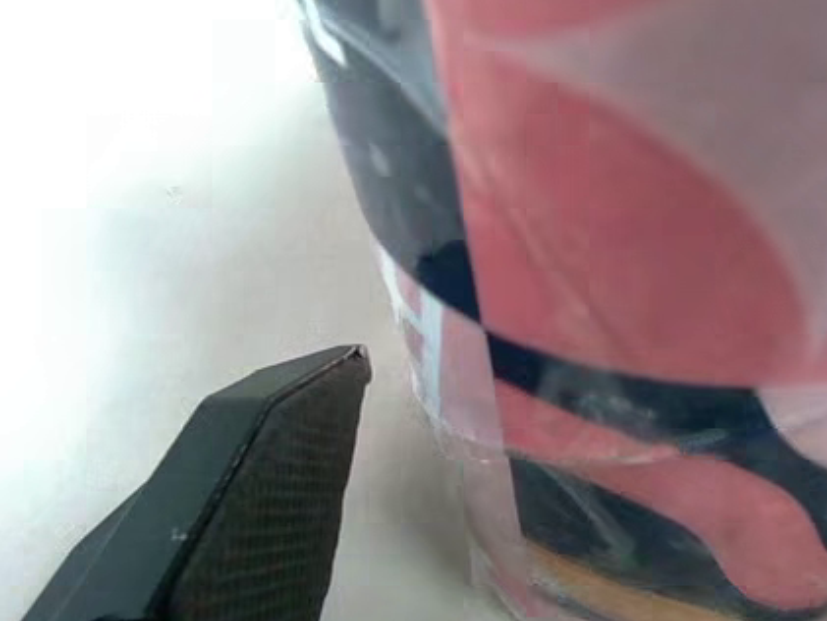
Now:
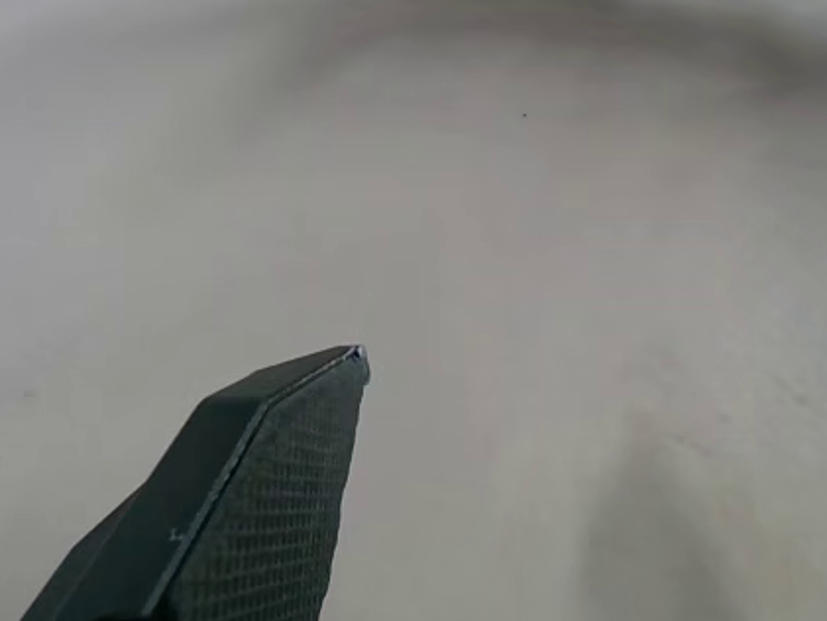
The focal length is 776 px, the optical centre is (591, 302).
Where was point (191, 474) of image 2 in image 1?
on the gripper
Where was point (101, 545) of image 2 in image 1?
on the gripper
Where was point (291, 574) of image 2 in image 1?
on the gripper
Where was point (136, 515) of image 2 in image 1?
on the gripper
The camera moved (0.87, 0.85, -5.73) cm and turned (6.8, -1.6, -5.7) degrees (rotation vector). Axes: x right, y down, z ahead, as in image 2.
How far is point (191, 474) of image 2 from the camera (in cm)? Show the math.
In image 1: it moves with the camera, so can't triangulate
Depth ≈ 6.6 cm
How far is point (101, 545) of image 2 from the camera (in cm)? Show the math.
In image 1: it moves with the camera, so can't triangulate
Depth ≈ 6.1 cm
